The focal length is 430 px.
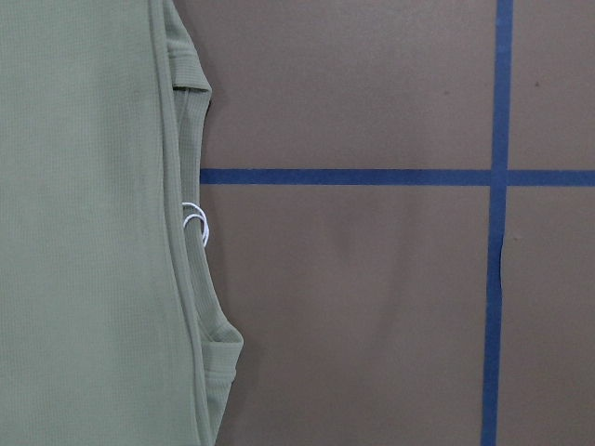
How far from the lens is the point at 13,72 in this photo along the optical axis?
0.883 feet

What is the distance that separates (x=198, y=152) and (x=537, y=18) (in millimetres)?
225

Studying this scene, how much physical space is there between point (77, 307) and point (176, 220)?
86mm

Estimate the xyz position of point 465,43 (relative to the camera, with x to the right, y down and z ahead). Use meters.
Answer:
(0.102, -0.110, 0.264)

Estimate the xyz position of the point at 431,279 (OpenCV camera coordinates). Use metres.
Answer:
(0.084, 0.036, 0.272)

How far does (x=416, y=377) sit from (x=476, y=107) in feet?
0.572

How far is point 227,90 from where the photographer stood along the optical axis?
27.0 centimetres

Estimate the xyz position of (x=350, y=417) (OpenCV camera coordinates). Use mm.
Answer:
(33, 127, 278)

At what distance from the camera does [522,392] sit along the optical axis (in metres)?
0.274

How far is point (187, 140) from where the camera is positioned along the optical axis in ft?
0.898

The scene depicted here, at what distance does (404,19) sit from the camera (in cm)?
26.4

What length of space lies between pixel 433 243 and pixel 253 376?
0.144 metres

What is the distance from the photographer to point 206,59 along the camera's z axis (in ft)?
0.886

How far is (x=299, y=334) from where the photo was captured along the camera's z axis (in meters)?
0.276

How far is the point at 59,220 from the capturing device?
0.897 feet

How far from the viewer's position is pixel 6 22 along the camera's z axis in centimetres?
26.8

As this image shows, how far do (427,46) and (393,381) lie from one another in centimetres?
21.1

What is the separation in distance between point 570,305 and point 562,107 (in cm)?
12.4
